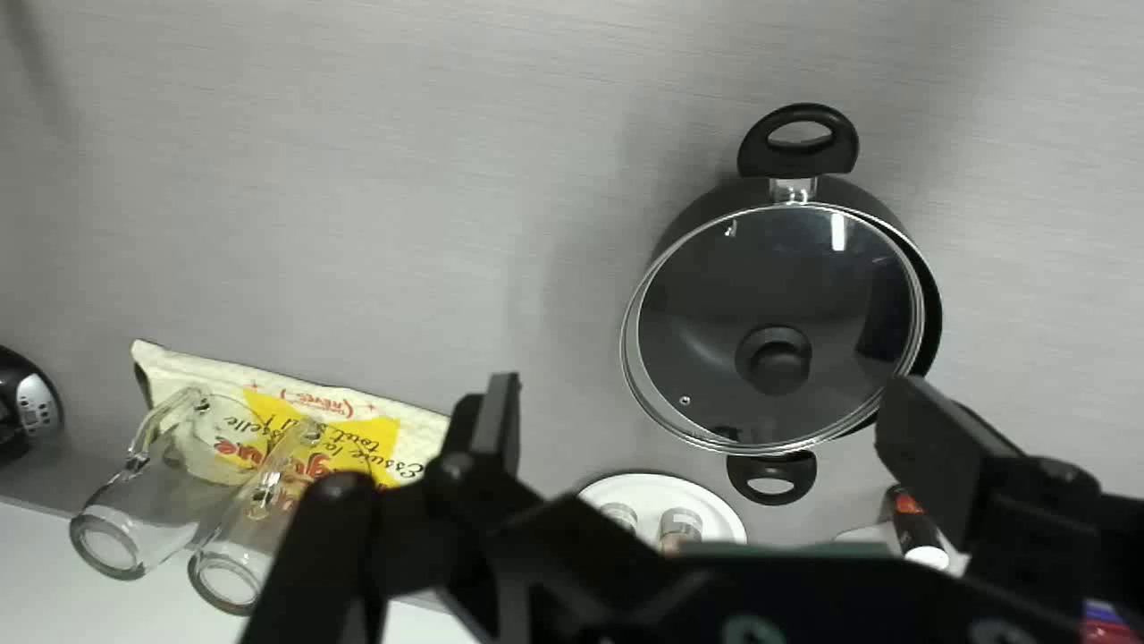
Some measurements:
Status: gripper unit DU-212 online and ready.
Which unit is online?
The gripper unit online is DU-212.

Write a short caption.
A robot gripper reaches over a grey counter with kitchenware on it.

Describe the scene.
A black pot with a glass lid sits on a grey surface, seen from above past a dark gripper. To the left, two clear glass mugs lie on a cream cloth with yellow and red printing. A white plate holding small glass containers is partly hidden behind the gripper.

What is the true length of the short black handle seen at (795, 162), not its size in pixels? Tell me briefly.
I make the short black handle seen at (795, 162) about 8.0 centimeters.

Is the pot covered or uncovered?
Covered, with the lid slightly askew

